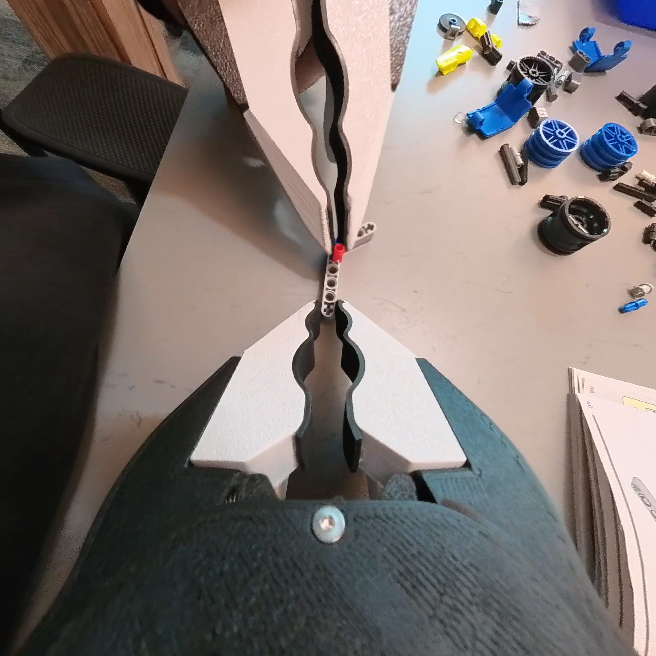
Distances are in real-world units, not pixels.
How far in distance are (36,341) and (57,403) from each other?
28mm

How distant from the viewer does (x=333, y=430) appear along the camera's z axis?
13.9 cm

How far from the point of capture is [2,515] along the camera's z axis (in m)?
0.103

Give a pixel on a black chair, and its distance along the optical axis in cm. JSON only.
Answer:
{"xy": [92, 115], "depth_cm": 21.6}

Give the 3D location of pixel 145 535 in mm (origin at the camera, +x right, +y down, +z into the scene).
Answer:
(-33, 38, 51)

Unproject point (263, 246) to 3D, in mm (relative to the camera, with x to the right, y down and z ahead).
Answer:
(-37, -48, 162)

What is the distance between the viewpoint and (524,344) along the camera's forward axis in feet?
0.542

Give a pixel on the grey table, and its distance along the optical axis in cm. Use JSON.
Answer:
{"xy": [446, 284], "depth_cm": 17.0}

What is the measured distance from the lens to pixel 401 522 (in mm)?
50

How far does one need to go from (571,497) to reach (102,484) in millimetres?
225

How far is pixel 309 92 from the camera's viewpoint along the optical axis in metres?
0.199

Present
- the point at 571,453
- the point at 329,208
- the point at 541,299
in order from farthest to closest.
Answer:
the point at 541,299 → the point at 571,453 → the point at 329,208

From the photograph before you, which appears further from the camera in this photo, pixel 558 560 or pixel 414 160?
pixel 414 160

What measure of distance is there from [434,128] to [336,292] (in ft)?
0.510

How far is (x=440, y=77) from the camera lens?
22.0cm

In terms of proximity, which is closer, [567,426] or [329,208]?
[329,208]

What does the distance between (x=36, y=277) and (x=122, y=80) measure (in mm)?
215

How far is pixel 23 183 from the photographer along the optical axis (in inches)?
5.19

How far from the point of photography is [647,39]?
27.1cm
